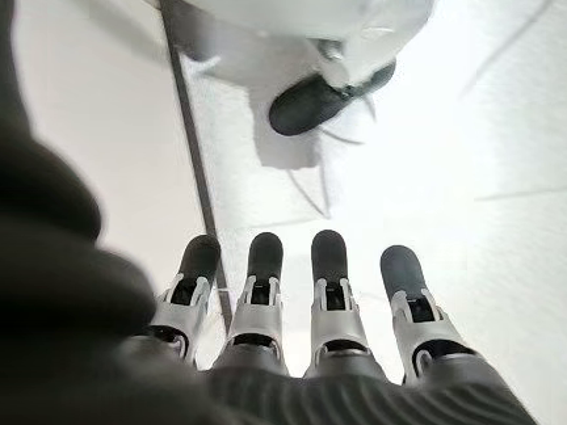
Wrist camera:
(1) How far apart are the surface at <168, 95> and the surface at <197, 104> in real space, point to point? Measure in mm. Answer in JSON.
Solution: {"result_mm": 104}
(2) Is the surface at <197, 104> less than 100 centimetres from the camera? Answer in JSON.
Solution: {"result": true}
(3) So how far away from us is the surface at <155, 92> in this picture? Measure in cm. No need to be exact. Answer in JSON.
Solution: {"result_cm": 47}
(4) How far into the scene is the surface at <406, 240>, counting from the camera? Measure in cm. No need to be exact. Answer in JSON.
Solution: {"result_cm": 56}
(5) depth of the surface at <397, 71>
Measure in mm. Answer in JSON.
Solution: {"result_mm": 541}
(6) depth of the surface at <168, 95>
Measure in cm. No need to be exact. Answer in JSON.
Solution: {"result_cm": 50}
